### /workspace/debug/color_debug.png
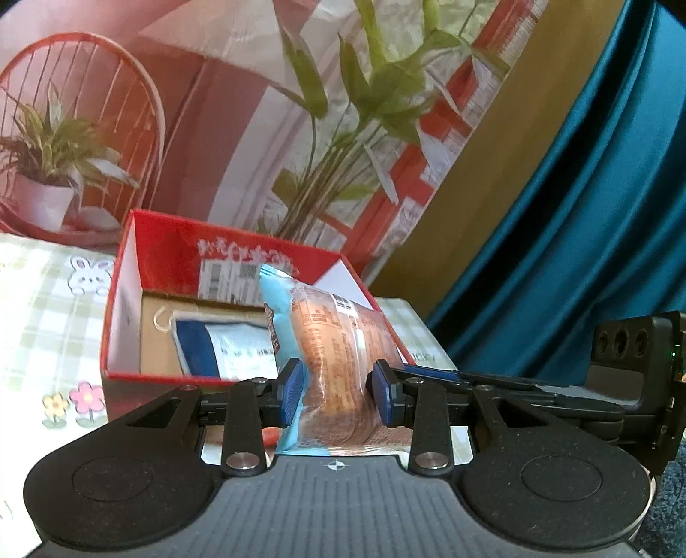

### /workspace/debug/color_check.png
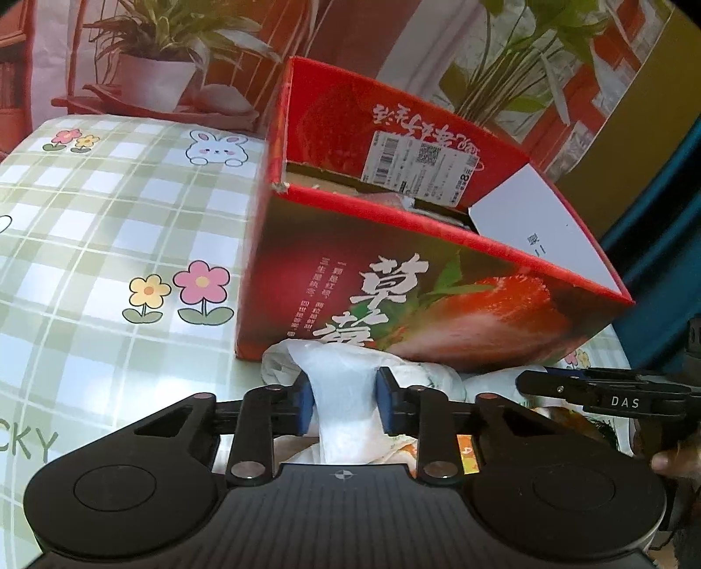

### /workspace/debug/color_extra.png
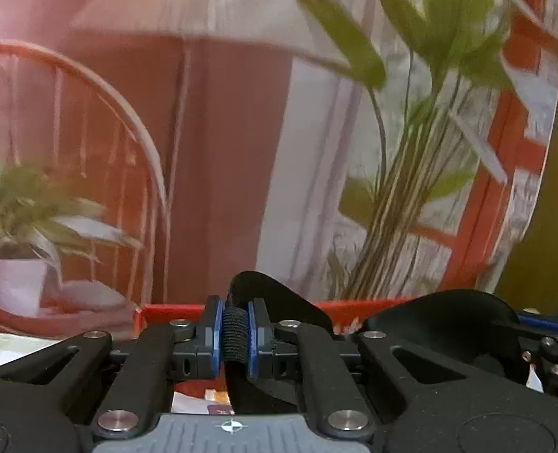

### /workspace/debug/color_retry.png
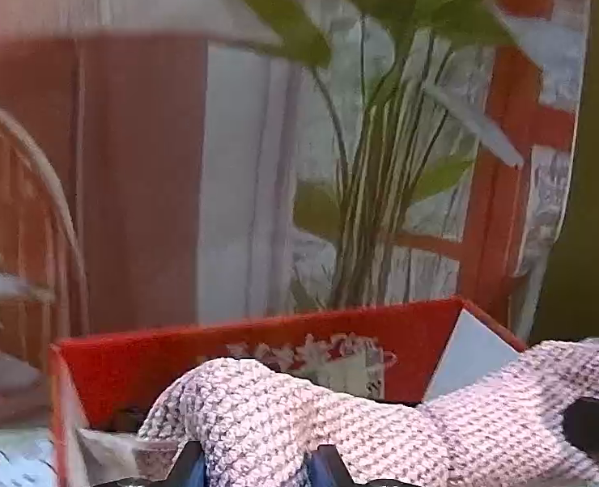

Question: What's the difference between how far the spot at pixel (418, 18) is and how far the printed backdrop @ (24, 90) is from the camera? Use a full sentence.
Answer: The range offset of the spot at pixel (418, 18) beyond the printed backdrop @ (24, 90) is 83 millimetres.

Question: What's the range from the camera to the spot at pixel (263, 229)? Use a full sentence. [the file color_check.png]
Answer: The range from the camera to the spot at pixel (263, 229) is 113 millimetres.

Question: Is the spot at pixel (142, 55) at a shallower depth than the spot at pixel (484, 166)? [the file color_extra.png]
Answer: yes

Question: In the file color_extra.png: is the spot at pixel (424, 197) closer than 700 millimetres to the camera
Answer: yes

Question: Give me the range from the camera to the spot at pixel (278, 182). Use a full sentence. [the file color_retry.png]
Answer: The distance between the lens and the spot at pixel (278, 182) is 548 millimetres.

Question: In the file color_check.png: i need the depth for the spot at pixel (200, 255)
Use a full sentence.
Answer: From the lens, the spot at pixel (200, 255) is about 225 millimetres away.

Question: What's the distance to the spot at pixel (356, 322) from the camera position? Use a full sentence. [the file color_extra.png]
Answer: The spot at pixel (356, 322) has a depth from the camera of 305 millimetres.

